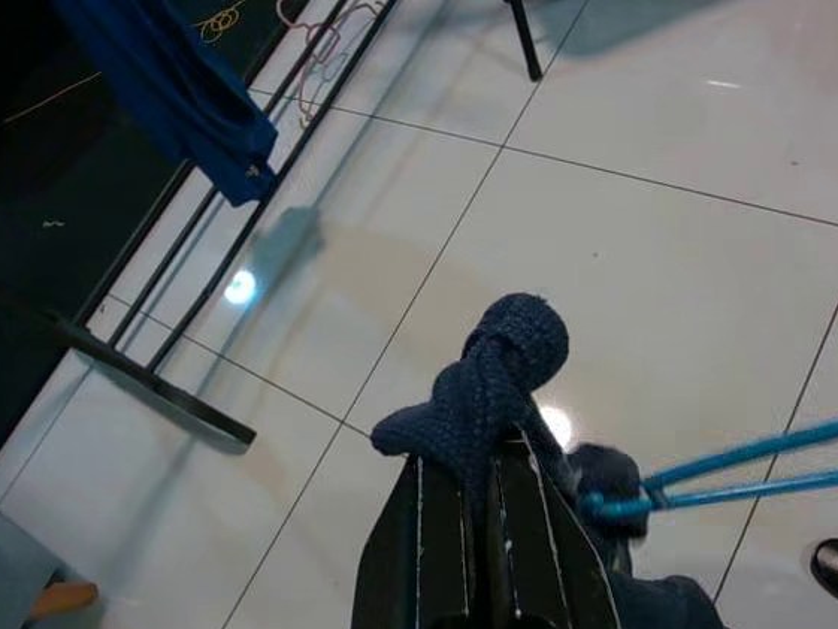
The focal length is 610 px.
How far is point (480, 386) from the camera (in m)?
0.086
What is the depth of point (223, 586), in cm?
94.7
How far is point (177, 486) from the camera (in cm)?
104.9
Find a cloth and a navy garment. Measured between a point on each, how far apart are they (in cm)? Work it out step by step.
Cloth: pixel (480, 407), depth ~ 8.5 cm
Navy garment: pixel (168, 78), depth ~ 83.2 cm
Gap across the image ~ 53.1 cm
Depth gap = 83.2 - 8.5 = 74.7 cm
Distance = sqrt(gap across the image**2 + depth gap**2) = sqrt(53.1**2 + 74.7**2) = 91.6 cm
